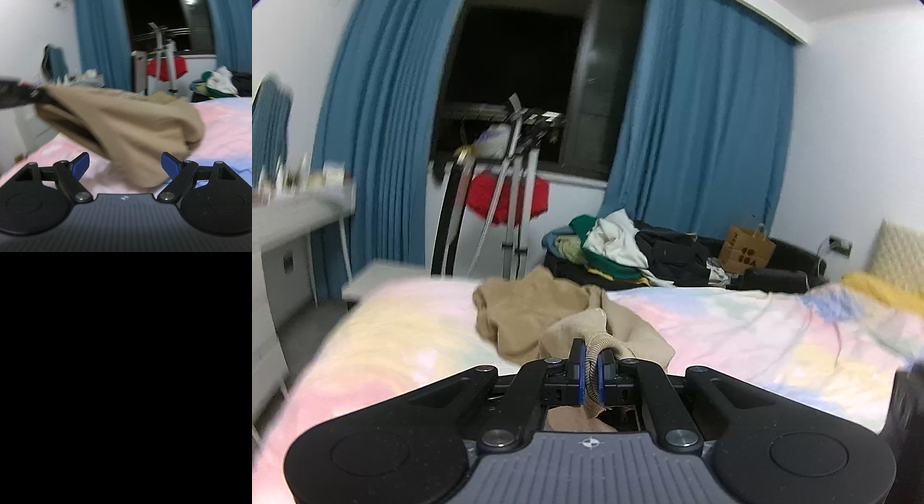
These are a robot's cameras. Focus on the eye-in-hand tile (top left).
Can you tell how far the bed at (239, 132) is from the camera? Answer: roughly 12.6 in
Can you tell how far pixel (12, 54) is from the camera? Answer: roughly 39.6 in
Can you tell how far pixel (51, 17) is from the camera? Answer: roughly 51.8 in
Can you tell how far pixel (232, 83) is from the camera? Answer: roughly 36.9 in
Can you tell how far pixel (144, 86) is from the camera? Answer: roughly 51.6 in
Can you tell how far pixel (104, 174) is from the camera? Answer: roughly 11.2 in
